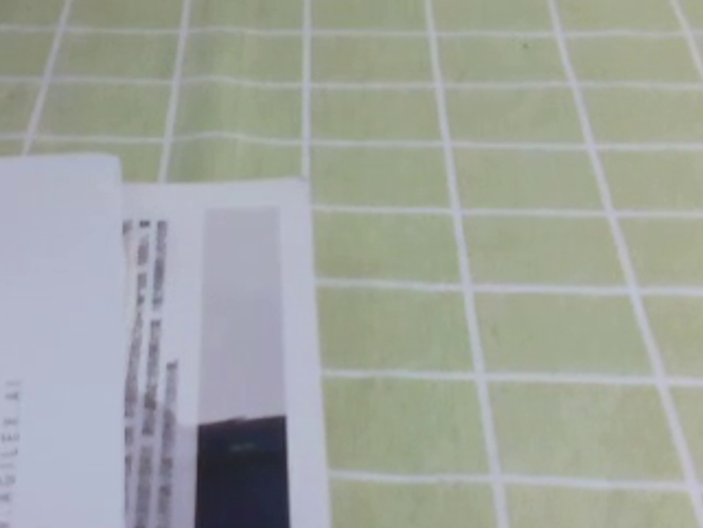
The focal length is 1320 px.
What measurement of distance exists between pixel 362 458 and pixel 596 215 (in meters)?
0.14

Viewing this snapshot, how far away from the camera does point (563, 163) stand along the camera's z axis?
0.48 meters

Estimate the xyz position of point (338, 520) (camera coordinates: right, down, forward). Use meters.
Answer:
(-0.003, 0.068, 0.349)

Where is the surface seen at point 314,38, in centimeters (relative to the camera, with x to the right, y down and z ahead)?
(-1.5, -8.9, 53.6)

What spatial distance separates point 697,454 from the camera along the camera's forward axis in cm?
37.9

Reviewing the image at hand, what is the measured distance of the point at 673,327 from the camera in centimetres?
41.9

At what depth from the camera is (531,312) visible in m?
0.42

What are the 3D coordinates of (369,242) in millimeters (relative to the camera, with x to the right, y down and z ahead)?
(6, -7, 440)

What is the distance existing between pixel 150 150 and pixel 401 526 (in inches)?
7.28

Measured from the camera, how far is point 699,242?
0.45 metres

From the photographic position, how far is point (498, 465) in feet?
1.21

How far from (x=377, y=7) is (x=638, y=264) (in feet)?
0.58

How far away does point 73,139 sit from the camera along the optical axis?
0.47 metres

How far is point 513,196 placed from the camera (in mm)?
465

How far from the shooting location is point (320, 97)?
1.653ft

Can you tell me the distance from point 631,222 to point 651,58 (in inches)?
4.18

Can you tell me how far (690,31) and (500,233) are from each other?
0.16 meters

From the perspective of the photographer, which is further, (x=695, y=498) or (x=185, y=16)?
(x=185, y=16)

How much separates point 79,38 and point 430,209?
166 millimetres
